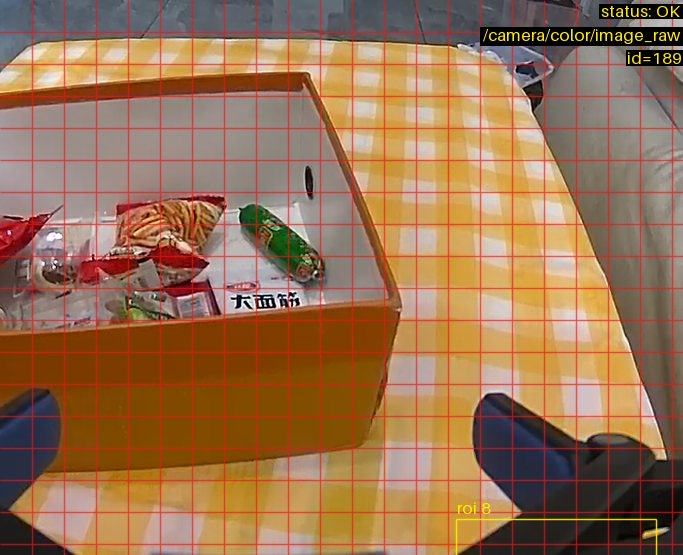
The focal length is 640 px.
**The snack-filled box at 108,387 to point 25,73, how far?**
Around 506mm.

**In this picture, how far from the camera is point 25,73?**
Around 616mm.

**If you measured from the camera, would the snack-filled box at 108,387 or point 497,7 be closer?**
The snack-filled box at 108,387.

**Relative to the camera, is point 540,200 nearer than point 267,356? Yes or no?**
No.

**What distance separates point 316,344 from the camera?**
Around 273mm.

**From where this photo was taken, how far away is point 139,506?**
Around 303mm.

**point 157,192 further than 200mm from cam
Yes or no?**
Yes.

